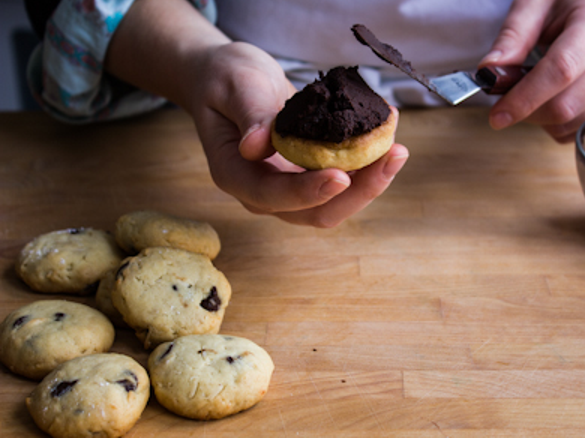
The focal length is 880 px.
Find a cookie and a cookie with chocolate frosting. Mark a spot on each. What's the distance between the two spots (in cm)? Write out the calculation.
Cookie: pixel (209, 375), depth ≈ 44.1 cm
Cookie with chocolate frosting: pixel (335, 123), depth ≈ 43.8 cm
Gap across the image ≈ 14.1 cm
Depth gap = 44.1 − 43.8 = 0.3 cm
Distance = √(gap across the image² + depth gap²) = √(14.1² + 0.3²) = 14.1 cm
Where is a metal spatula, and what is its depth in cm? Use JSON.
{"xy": [449, 81], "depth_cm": 52.1}
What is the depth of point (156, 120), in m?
0.681
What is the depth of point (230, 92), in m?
0.504
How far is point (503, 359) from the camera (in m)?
0.471
